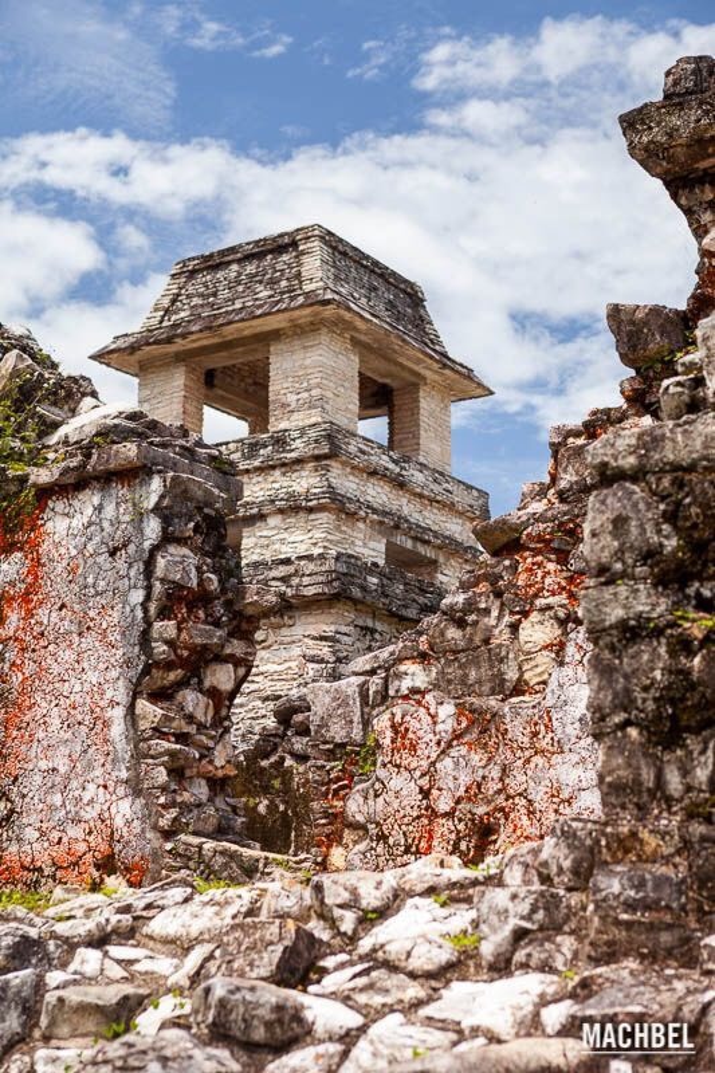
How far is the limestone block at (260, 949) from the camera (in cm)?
363.5
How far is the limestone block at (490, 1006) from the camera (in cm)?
318.2
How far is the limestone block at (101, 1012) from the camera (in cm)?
367.6
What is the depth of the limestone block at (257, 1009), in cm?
331.6
